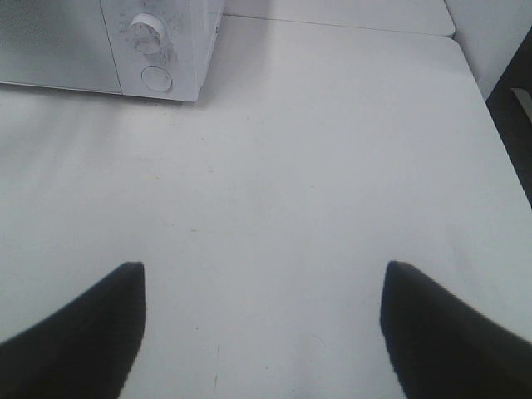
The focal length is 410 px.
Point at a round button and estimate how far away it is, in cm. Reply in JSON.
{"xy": [158, 79], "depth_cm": 49.3}
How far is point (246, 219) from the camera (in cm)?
43.1
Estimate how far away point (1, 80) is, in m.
0.509
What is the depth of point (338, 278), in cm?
39.5
